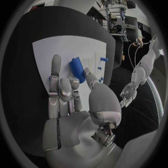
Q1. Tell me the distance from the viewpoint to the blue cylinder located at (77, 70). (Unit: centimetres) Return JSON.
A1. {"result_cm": 12.3}

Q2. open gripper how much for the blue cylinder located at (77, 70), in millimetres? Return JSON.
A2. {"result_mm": 33}

